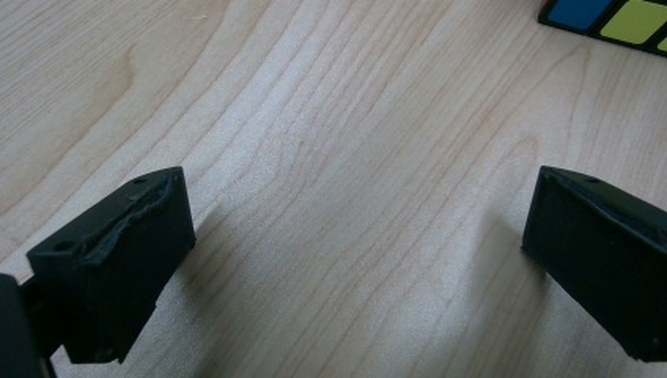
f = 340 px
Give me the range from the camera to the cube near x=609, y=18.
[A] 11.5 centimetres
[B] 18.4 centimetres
A
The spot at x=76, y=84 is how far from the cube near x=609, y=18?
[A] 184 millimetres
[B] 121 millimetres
A
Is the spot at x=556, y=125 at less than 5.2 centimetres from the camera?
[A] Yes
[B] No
B
